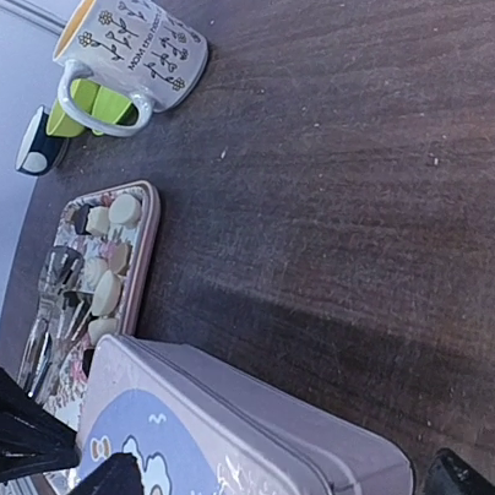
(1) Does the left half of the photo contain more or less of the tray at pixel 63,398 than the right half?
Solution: more
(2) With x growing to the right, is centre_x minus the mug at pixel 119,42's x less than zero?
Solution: no
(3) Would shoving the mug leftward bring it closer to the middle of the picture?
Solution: no
